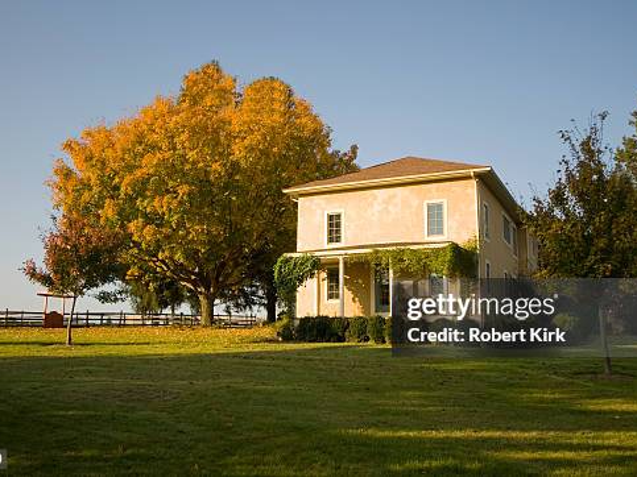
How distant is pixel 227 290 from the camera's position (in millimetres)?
47944

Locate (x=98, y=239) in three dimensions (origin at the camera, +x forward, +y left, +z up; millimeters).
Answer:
(25726, 8422, -24)

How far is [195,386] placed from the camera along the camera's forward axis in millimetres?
12799

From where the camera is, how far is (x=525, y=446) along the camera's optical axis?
339 inches

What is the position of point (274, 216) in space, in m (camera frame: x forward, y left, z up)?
(39.03, 2.53, 1.26)

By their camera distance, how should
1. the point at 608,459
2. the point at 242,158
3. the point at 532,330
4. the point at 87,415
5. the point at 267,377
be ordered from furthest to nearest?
the point at 242,158
the point at 532,330
the point at 267,377
the point at 87,415
the point at 608,459

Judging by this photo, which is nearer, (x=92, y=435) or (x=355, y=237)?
(x=92, y=435)

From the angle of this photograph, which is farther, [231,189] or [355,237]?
[231,189]

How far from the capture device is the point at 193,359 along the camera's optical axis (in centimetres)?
1843

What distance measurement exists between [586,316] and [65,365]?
882 inches

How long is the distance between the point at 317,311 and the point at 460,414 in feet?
62.9

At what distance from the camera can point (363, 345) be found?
2386 centimetres

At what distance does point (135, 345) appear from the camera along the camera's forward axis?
24631 millimetres

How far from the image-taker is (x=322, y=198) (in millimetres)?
31687

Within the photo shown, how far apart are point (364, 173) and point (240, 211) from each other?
891 centimetres

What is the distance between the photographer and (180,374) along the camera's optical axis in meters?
14.6

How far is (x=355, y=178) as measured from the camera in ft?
102

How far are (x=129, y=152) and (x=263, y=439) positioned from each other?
31.5 meters

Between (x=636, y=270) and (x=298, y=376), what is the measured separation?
30.9ft

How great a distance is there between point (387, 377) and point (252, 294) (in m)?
36.2

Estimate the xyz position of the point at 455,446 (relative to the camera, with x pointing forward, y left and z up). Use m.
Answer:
(8.54, -1.74, -2.64)

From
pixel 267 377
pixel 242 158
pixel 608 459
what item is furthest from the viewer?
pixel 242 158

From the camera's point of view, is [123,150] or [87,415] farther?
[123,150]
